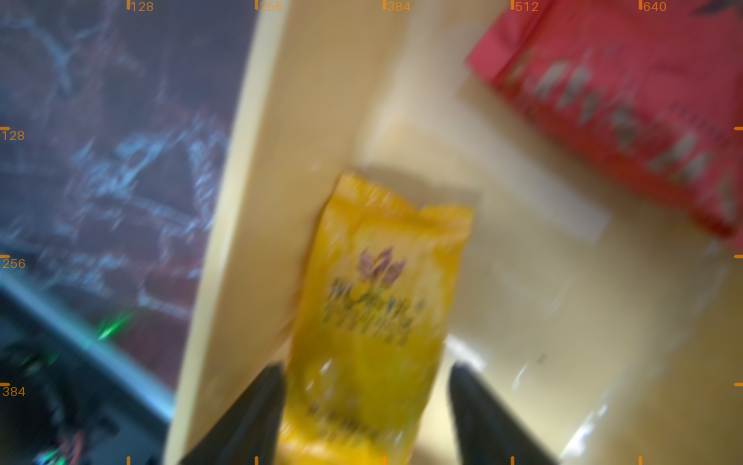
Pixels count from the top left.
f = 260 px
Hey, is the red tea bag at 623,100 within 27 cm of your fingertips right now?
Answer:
Yes
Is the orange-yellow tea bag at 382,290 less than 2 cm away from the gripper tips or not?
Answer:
No
